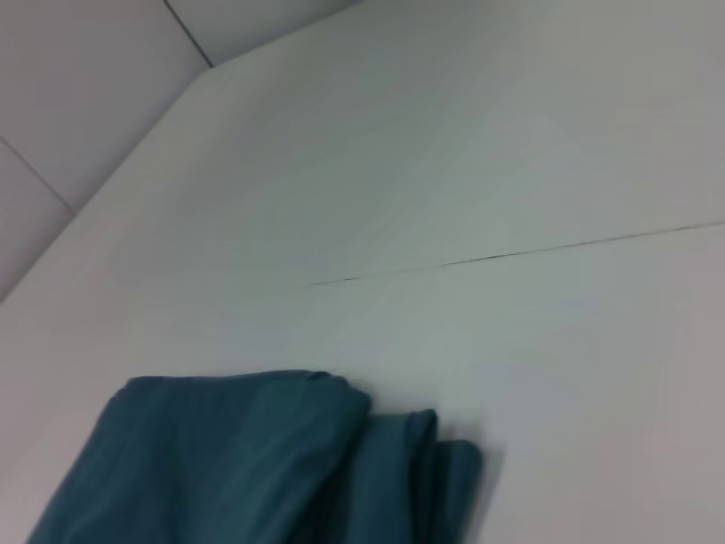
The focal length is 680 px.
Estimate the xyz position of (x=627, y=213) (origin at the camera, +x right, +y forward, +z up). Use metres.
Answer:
(0.148, 0.398, 0.036)

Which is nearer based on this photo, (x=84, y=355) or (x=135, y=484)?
(x=135, y=484)

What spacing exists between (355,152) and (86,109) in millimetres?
563

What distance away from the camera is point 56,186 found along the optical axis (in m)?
0.980

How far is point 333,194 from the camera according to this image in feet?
2.004

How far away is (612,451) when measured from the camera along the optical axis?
296 mm

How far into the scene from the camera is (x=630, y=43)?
1.743 ft

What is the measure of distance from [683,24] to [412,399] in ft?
1.166

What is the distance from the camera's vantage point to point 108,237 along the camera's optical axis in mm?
847

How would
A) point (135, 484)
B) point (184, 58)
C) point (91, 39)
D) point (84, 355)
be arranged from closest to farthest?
1. point (135, 484)
2. point (84, 355)
3. point (91, 39)
4. point (184, 58)

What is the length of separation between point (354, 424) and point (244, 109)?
661mm

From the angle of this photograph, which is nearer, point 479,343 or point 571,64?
point 479,343

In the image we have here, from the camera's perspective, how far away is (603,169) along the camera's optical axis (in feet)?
1.437

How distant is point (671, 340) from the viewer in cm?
32.1

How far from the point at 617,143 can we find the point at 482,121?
0.459ft

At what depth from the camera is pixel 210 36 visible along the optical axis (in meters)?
1.148

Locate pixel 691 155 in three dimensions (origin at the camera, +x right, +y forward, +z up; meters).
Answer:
(0.188, 0.405, 0.070)

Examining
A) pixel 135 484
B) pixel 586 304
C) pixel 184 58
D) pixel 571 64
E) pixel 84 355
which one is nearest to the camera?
pixel 586 304

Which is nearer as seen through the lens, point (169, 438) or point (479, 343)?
point (479, 343)

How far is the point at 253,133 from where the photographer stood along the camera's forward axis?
33.02 inches

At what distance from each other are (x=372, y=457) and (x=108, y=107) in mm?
883

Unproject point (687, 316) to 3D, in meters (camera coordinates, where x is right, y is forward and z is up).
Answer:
(0.149, 0.326, -0.020)

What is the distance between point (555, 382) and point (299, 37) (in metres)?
0.833
